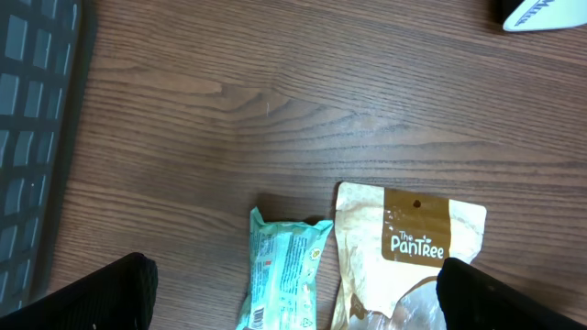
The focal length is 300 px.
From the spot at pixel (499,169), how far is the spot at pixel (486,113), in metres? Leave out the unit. 0.058
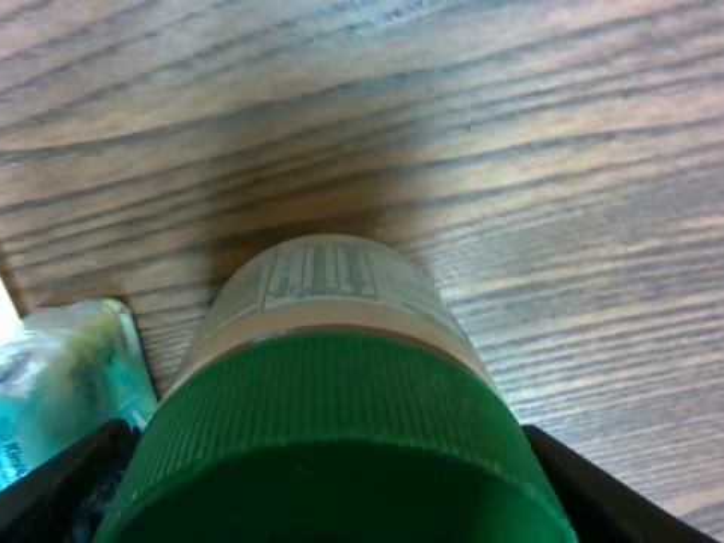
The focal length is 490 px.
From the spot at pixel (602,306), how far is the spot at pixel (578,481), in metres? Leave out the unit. 0.083
